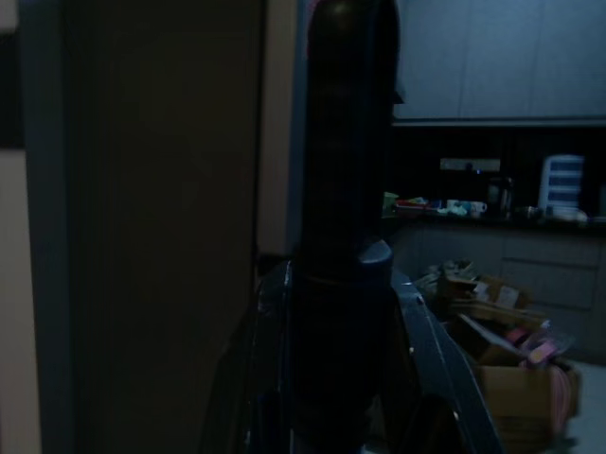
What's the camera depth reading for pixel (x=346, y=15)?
66 mm
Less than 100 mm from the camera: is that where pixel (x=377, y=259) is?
yes
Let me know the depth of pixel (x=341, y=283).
74 mm
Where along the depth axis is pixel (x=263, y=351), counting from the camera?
68 mm
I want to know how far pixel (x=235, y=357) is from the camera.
69 mm
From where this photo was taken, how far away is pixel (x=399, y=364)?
76 mm
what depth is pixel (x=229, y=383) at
66 mm
